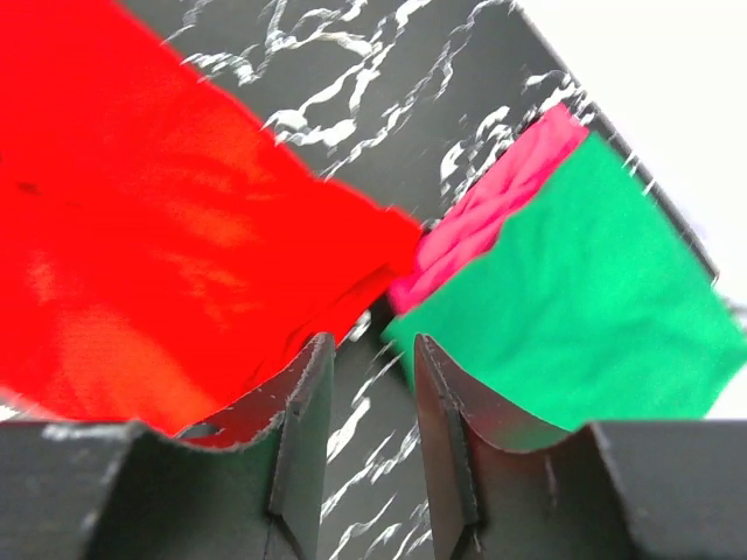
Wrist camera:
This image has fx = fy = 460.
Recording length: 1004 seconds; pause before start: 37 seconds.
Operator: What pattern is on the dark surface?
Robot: White marble-like veins
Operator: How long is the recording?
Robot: The recording is 1004 seconds long.
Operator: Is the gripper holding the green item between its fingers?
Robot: No, the gripper isn't holding the green item.
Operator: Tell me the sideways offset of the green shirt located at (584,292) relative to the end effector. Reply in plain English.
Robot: Seen from the wrist camera, the green shirt located at (584,292) is offset from the fingertips by 15.4 cm right.
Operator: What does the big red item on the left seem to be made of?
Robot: Soft fabric
